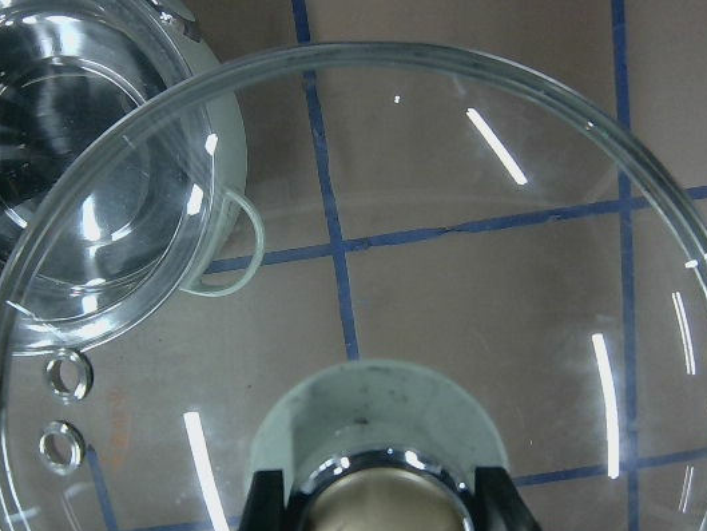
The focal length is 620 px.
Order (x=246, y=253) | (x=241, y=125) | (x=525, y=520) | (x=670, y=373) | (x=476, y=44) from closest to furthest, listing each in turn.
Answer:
1. (x=525, y=520)
2. (x=241, y=125)
3. (x=476, y=44)
4. (x=246, y=253)
5. (x=670, y=373)

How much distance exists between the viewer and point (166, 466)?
1.803 feet

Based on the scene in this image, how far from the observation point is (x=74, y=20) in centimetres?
40.6

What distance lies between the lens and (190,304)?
516 millimetres

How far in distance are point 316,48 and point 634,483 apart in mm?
535

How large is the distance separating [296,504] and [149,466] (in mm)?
456

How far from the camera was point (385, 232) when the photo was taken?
1.663 feet

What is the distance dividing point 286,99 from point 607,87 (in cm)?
24.9

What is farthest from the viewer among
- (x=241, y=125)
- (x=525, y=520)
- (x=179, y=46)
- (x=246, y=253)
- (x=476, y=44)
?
(x=246, y=253)

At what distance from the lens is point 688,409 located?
55.1cm

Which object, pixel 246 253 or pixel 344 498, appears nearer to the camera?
pixel 344 498

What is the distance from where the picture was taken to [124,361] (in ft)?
1.727

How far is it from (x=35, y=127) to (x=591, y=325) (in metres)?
0.469

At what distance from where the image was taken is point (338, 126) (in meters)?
0.487

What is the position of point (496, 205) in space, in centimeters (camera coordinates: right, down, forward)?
(11.6, -4.9, 50.5)

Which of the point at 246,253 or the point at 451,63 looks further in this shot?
the point at 246,253

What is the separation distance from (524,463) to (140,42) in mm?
461

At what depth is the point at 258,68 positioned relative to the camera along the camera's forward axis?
185mm

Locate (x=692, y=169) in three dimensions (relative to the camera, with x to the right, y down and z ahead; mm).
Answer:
(272, -77, 503)

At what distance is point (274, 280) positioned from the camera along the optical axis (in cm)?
51.3

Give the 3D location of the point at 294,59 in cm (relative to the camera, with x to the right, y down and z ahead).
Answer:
(-1.8, -6.1, 18.5)

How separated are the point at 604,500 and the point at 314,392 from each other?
0.505m

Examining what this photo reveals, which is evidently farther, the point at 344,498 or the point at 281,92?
the point at 281,92
